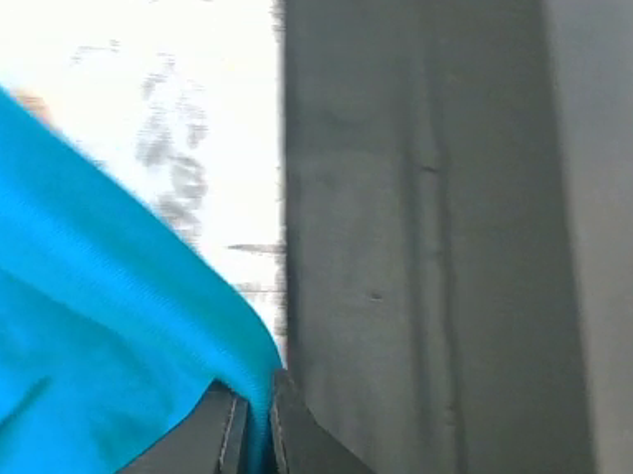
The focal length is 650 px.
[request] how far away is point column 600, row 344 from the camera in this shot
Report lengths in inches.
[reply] Approximately 10.8 in.
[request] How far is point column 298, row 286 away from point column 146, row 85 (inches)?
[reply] Approximately 4.5 in.
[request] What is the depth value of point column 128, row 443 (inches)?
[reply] Approximately 9.4 in.
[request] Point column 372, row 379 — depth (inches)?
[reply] Approximately 10.4 in.
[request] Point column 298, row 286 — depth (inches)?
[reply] Approximately 10.7 in.
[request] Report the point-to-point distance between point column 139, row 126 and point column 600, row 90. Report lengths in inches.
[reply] Approximately 8.1 in.
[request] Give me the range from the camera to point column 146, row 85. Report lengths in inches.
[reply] Approximately 11.6 in.
